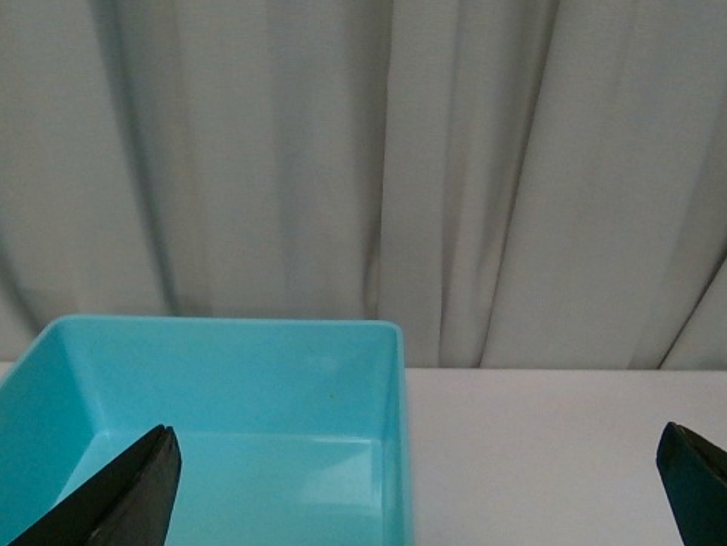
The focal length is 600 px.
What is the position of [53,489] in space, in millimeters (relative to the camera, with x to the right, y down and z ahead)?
(-210, 147, 391)

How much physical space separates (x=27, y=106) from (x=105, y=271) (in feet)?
0.423

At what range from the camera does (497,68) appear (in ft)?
1.328

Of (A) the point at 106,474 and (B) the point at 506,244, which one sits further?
(B) the point at 506,244

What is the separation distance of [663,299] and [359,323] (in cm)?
27.1

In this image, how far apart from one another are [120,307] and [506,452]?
12.98 inches

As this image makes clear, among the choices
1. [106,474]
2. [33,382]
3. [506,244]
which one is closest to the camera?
[106,474]

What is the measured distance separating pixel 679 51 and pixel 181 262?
384 mm

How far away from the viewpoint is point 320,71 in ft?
1.306

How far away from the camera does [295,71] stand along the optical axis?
395 mm

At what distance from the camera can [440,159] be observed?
412 millimetres

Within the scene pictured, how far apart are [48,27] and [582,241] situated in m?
0.394

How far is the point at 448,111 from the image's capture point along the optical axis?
1.292ft

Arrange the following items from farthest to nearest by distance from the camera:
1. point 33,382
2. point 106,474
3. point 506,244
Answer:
point 506,244 > point 33,382 > point 106,474

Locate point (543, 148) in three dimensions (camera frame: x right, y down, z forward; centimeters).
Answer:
(12.3, -8.5, 41.5)

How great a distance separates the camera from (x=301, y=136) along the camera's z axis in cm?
41.8

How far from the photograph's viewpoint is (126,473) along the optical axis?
0.082 meters

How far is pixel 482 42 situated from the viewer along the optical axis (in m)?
0.391

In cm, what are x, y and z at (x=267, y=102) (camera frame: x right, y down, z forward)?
(-6.4, -11.2, 40.0)

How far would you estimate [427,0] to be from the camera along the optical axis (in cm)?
36.1

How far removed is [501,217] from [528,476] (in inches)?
7.63

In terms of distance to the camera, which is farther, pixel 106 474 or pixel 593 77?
pixel 593 77
